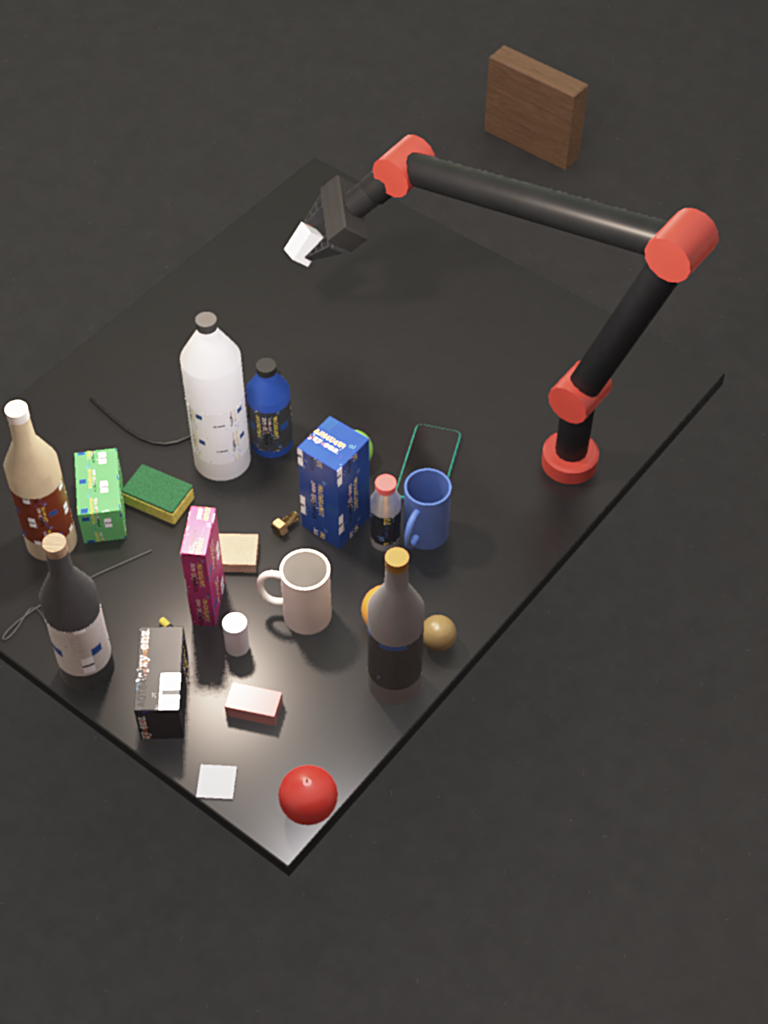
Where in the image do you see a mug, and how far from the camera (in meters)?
(299, 601), 2.227 meters

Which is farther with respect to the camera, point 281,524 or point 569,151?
point 569,151

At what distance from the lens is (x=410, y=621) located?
2072mm

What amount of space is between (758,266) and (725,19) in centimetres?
100.0

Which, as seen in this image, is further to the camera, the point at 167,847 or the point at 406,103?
the point at 406,103

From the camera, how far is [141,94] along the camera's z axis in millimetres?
4245

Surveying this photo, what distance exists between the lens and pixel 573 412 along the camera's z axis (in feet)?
7.671

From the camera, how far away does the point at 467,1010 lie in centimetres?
272.4

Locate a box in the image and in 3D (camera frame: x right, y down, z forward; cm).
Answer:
(239, 552), at (-21.5, 6.0, 235.6)

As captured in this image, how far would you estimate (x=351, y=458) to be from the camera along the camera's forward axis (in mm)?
2257

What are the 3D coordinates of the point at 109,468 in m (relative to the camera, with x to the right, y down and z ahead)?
(-0.414, -0.066, 2.388)

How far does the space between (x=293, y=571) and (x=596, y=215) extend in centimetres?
65.4

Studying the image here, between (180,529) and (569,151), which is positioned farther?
(569,151)

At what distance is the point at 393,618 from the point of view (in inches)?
81.26

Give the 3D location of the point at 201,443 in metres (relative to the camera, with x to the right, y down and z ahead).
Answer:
(-0.277, -0.104, 2.406)

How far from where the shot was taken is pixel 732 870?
2.885 meters

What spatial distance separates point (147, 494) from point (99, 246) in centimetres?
163.8

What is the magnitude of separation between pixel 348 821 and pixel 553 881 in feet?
1.285

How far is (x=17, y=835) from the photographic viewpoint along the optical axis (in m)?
2.921
